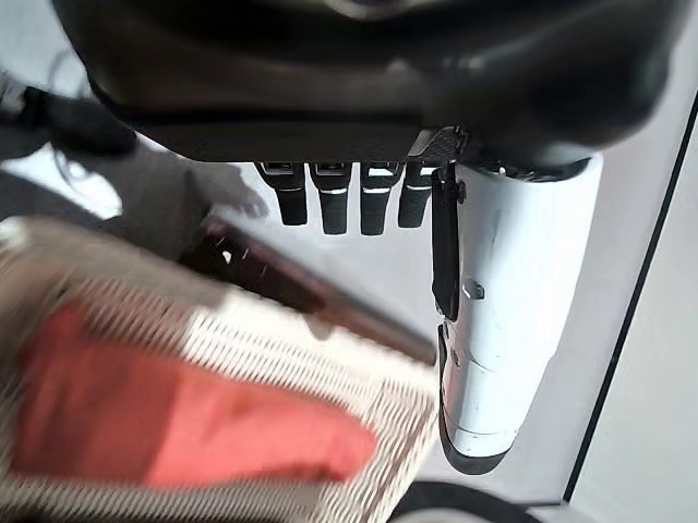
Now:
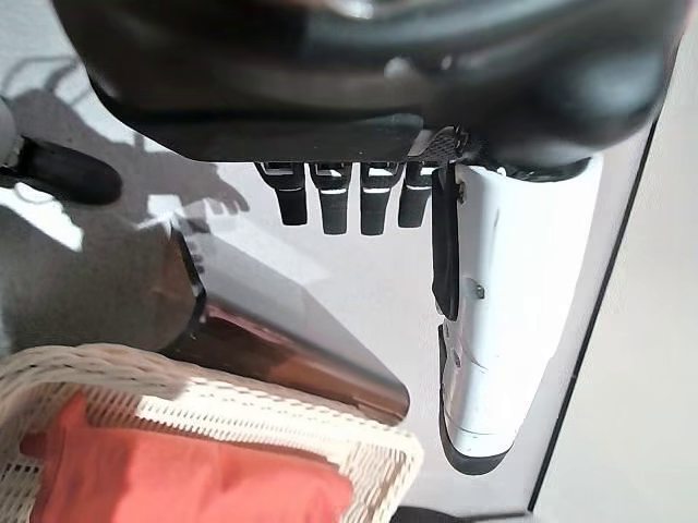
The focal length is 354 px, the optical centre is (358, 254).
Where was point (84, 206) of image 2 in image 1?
[102, 158]
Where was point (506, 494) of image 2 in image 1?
[542, 482]
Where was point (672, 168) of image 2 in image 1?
out of view
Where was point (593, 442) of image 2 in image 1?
[636, 430]
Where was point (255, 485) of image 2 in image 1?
[267, 418]
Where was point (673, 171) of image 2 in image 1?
out of view
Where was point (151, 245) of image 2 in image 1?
[168, 202]
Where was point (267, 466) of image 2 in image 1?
[281, 402]
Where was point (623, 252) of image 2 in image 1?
[668, 227]
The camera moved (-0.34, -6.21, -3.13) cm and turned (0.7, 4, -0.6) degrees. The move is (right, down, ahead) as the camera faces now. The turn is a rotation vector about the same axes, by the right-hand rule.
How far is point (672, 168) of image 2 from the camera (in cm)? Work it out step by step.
Match in image 1: out of view, so can't triangulate
Depth ~ 128.9 cm
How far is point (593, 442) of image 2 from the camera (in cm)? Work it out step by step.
Match in image 1: (636, 430)
Lens distortion: small
Without the rotation = (636, 430) rotated by (-0.7, -4, 0.6) degrees = (598, 429)
Shift in y = 429 - 442 = -13 px
Pixels from centre = 429 - 254 = 175 px
Depth = (focal length * move down - pixels from centre * move ahead) / shift = (354 * (-6.21) - 175 * (-3.13)) / (-13) = (-2198.34 - (-547.75)) / (-13) = -1650.59 / (-13) = 127.0 cm
